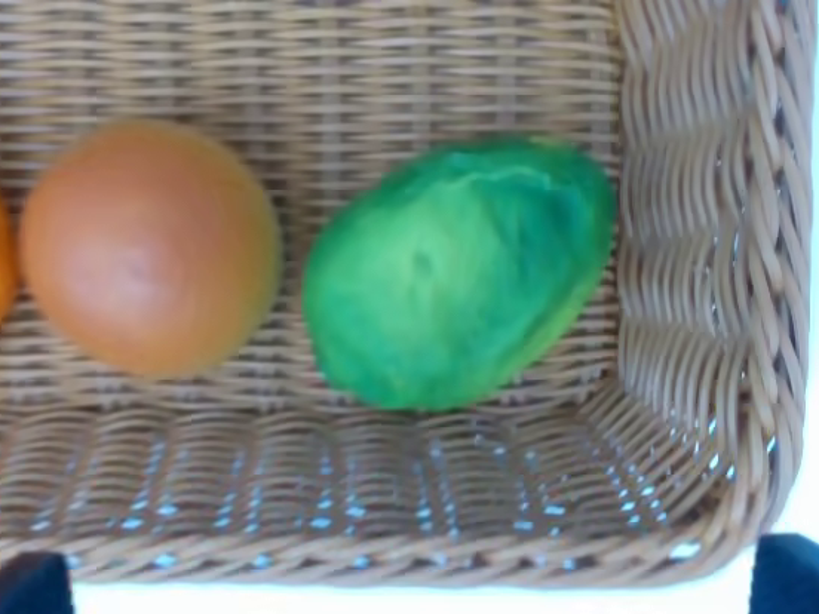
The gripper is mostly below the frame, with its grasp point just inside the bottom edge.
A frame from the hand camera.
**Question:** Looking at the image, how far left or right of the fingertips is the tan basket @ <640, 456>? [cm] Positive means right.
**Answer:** 6.6

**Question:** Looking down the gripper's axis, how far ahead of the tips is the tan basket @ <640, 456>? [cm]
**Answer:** 11.4

